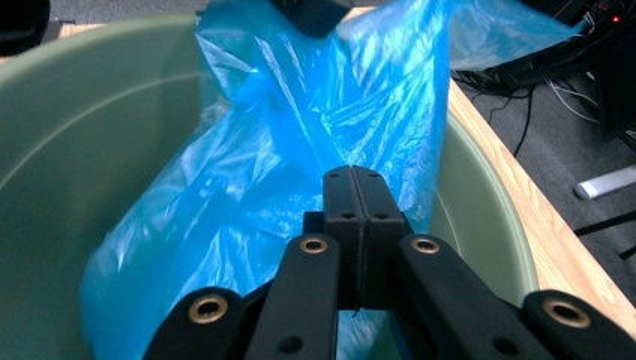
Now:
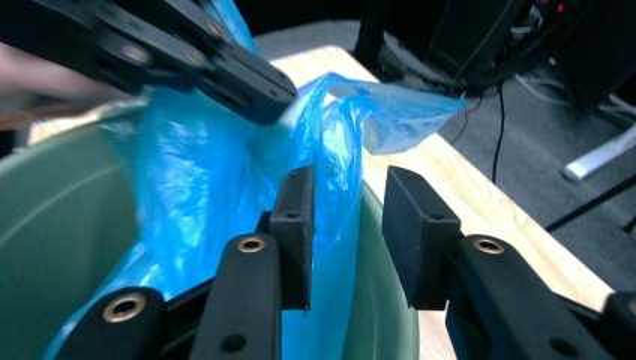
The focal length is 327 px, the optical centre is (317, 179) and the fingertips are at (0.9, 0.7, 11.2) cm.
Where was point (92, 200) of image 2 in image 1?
[158, 105]
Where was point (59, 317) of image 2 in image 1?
[89, 230]
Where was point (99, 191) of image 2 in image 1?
[167, 100]
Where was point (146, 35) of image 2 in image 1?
out of view
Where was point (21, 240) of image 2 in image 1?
[76, 135]
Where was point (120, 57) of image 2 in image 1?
out of view
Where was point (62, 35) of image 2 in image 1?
out of view
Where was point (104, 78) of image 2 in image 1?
out of view
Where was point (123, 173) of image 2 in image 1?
[200, 81]
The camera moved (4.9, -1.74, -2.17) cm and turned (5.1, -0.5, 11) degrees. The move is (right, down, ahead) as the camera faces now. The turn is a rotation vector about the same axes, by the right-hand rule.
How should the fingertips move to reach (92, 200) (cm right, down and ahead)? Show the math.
Match in image 1: (158, 105)
Lens distortion: small
Without the rotation = (158, 105) rotated by (-5.1, 0.5, -11) degrees = (155, 166)
Shift in x = 155 - 92 = 63 px
Pixels from centre = 155 - 317 = -162 px
Depth = (focal length * move right - pixels from centre * move ahead) / shift = (327 * 4.9 - (-162) * (-2.17)) / 63 = (1602.3 - 351.54) / 63 = 1250.76 / 63 = 19.9 cm
Right of the camera: about -13.9 cm
Down from the camera: about 1.3 cm
From the fingertips = (right, down, depth) - fingertips = (-13.9, 1.3, 19.9) - (0.9, 0.7, 11.2) = (-14.8, 0.6, 8.7) cm
Would the fingertips close on that exact spot? no
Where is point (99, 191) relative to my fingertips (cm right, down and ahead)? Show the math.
Match in image 1: (167, 100)
Lens distortion: small
Without the rotation = (167, 100) rotated by (-5.1, 0.5, -11) degrees = (163, 159)
Shift in x = 163 - 99 = 64 px
Pixels from centre = 163 - 317 = -154 px
Depth = (focal length * move right - pixels from centre * move ahead) / shift = (327 * 4.9 - (-154) * (-2.17)) / 64 = (1602.3 - 334.18) / 64 = 1268.12 / 64 = 19.8 cm
Right of the camera = (x - centre x) * depth / focal length = (99 - 317) * 19.8 / 327 = -13.2 cm
Down from the camera = (y - centre y) * depth / focal length = (191 - 179) * 19.8 / 327 = 0.7 cm
From the fingertips = (right, down, depth) - fingertips = (-13.2, 0.7, 19.8) - (0.9, 0.7, 11.2) = (-14.1, 0.0, 8.6) cm
Would the fingertips close on that exact spot? no
